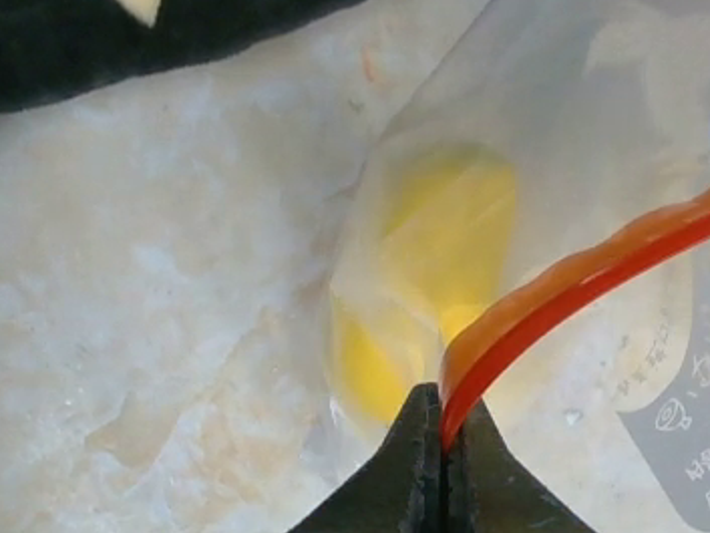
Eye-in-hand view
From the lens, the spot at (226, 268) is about 35.9 cm away.
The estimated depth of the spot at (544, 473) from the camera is 36.4 cm.
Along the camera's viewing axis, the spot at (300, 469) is 36.2 cm out.
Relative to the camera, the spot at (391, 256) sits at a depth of 36.0 cm.
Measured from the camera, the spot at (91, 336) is 35.8 cm away.
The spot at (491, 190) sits 36.5 cm from the camera.
